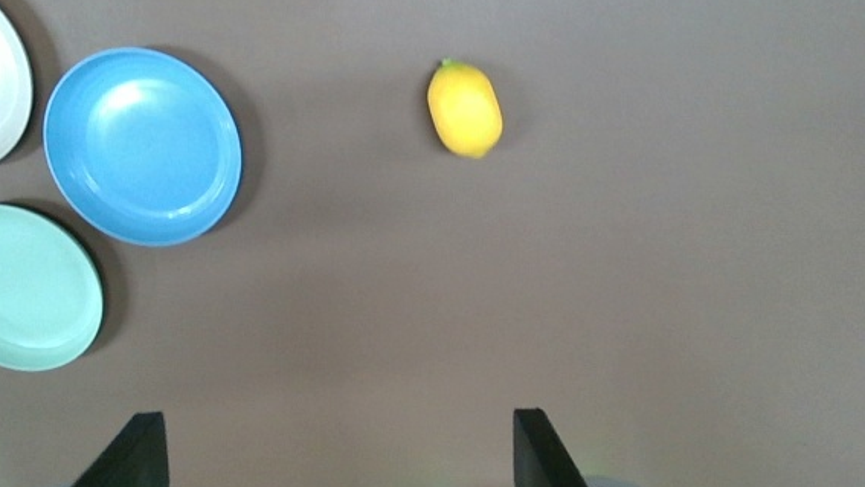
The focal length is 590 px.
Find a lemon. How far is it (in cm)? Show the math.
Pixel: (463, 103)
Edges: (448, 60), (480, 155)
Size in pixels = sqrt((480 - 448)**2 + (155 - 60)**2) = 100 px
Physical size ~ 8.8 cm
Distance = focal length * physical size / size in pixels = 590 * 8.8 / 100 = 51.9 cm
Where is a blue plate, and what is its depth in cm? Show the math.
Pixel: (141, 133)
Edges: (67, 72), (215, 220)
Size in pixels = sqrt((215 - 67)**2 + (220 - 72)**2) = 209 px
Physical size ~ 19.8 cm
Distance = focal length * physical size / size in pixels = 590 * 19.8 / 209 = 55.9 cm
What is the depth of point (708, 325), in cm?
61.4
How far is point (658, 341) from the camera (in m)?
0.62
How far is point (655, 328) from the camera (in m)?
0.62
